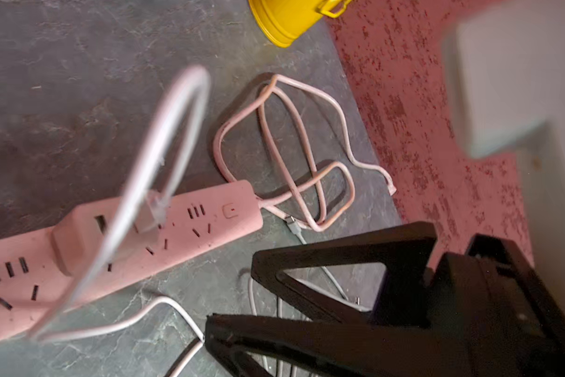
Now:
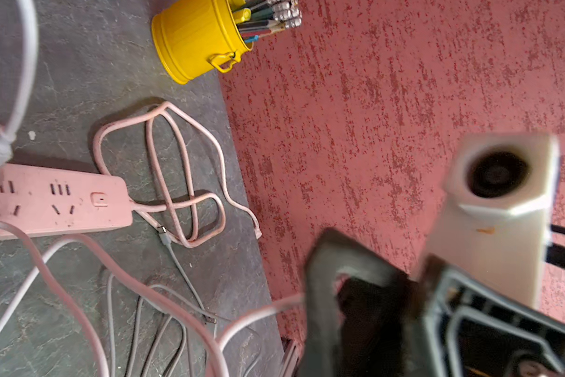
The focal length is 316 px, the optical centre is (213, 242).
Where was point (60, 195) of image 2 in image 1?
[197, 218]
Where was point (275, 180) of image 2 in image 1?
[410, 122]
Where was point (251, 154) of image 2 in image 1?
[373, 98]
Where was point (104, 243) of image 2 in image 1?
[238, 247]
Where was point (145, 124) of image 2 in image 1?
[258, 110]
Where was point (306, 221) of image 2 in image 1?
[457, 165]
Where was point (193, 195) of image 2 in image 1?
[316, 170]
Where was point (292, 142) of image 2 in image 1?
[430, 70]
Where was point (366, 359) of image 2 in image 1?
moved
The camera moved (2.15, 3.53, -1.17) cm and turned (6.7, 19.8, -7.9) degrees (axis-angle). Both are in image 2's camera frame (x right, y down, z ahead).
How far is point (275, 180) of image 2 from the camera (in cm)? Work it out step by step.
In image 1: (410, 122)
Lens distortion: small, but non-square pixels can throw off triangulation
Depth ≈ 70.8 cm
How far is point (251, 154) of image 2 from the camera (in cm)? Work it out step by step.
In image 1: (373, 98)
Lens distortion: small, but non-square pixels can throw off triangulation
Depth ≈ 72.0 cm
